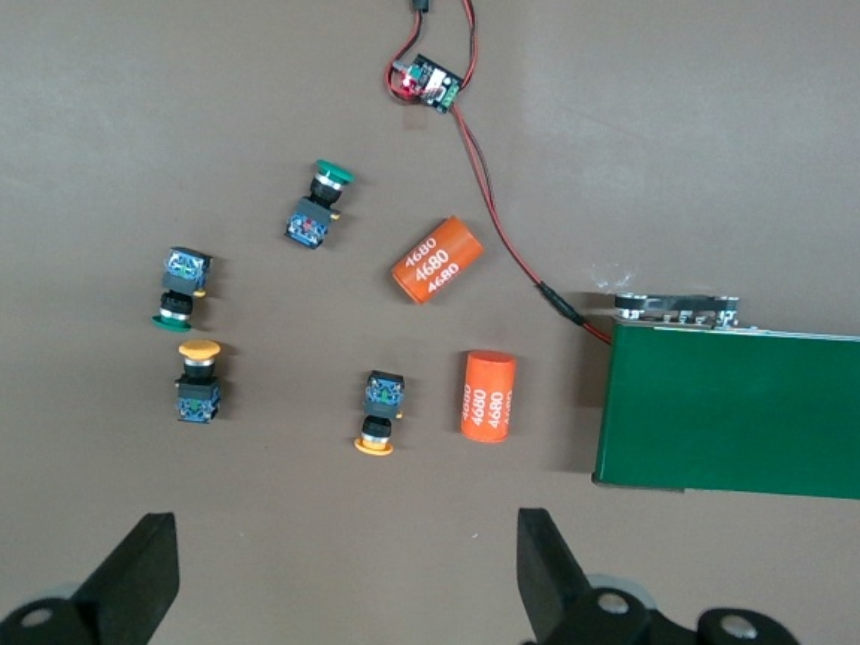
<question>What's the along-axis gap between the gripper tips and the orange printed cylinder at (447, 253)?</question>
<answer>36.9 centimetres forward.</answer>
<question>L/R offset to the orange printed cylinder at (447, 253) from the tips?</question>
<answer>From here, 6.4 centimetres right.</answer>
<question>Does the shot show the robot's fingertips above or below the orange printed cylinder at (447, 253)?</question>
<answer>The robot's fingertips appear below the orange printed cylinder at (447, 253) in the shot.</answer>
